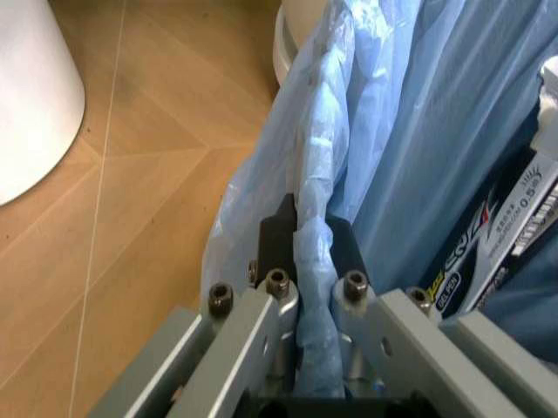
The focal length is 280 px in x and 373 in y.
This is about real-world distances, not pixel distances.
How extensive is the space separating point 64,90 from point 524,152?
63.9 centimetres

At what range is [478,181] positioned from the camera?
0.577 feet

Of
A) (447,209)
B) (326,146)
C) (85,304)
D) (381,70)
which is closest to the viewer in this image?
(326,146)

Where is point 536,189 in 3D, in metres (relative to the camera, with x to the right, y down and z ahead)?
(0.145, -0.009, 0.158)

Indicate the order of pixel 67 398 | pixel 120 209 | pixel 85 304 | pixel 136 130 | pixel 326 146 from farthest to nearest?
1. pixel 136 130
2. pixel 120 209
3. pixel 85 304
4. pixel 67 398
5. pixel 326 146

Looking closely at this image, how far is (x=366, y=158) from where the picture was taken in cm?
14.5

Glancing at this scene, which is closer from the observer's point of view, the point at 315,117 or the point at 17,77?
the point at 315,117

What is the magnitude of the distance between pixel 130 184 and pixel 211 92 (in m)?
0.229

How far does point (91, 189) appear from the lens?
51.7cm

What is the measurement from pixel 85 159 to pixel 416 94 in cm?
58.7

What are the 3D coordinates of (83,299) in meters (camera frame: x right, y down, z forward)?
(-0.309, 0.105, 0.444)

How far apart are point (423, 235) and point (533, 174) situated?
2.47 inches

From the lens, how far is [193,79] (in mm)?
640

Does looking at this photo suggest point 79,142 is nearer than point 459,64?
No

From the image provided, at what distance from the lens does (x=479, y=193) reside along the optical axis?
176 mm

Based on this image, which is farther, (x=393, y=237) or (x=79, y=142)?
(x=79, y=142)

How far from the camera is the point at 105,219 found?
0.497 meters

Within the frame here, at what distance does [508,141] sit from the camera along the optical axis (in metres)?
0.164

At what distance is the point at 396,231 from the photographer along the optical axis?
197 millimetres

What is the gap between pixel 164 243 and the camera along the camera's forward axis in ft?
1.606

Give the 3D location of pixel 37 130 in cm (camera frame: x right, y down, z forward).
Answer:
(-40.2, -10.0, 46.7)

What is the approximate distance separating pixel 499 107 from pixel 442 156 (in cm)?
3.4

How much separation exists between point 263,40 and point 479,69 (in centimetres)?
62.9
